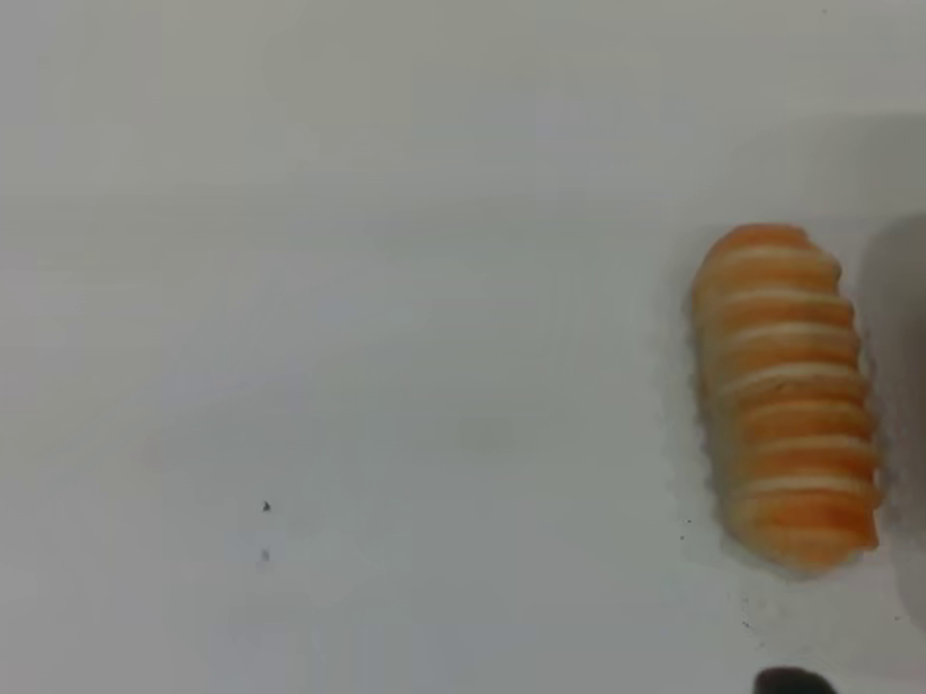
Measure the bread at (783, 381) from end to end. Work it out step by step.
Actual size ≈ 14.8 cm
Edges: (757, 224), (815, 570)
Size in the image = √((815 − 757)² + (570 − 224)²) = 351 px
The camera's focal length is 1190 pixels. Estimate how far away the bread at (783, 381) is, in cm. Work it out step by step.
Depth = focal length × actual size ÷ size in the image = 1190 × 14.8 ÷ 351 = 50.2 cm
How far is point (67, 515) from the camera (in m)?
0.468
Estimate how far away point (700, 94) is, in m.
0.562
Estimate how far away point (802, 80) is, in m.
0.568
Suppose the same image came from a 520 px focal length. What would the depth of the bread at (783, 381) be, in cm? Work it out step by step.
Depth = focal length × actual size ÷ size in the image = 520 × 14.8 ÷ 351 = 21.9 cm
